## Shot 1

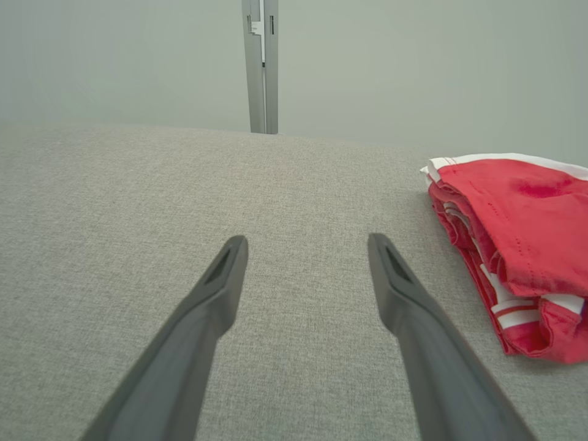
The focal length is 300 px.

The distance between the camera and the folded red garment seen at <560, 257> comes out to 167mm.
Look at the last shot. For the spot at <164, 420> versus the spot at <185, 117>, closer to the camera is the spot at <164, 420>.
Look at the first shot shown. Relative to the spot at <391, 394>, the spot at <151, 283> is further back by 47mm.
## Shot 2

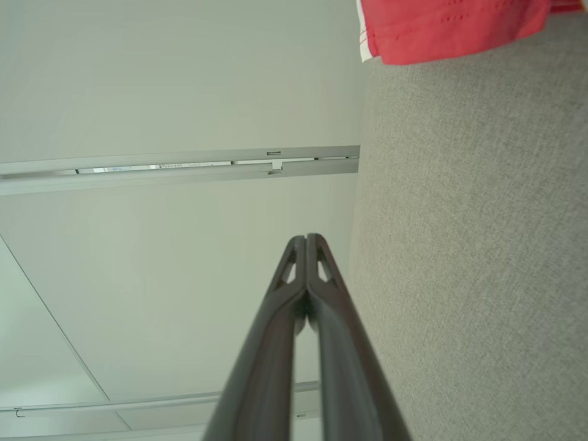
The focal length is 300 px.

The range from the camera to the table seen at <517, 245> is 145mm.
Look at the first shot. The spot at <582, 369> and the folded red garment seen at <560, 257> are 77mm apart.
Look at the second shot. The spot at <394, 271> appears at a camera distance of 275mm.
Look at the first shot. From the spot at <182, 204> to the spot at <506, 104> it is 763mm.
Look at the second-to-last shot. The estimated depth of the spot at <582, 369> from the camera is 178mm.
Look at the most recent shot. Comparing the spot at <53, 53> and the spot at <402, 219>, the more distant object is the spot at <53, 53>.
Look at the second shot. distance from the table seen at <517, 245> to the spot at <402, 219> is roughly 115mm
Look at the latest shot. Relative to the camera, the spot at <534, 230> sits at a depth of 135mm.
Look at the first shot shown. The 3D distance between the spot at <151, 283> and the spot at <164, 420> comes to 178mm.
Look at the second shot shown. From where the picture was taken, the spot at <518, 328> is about 147mm away.
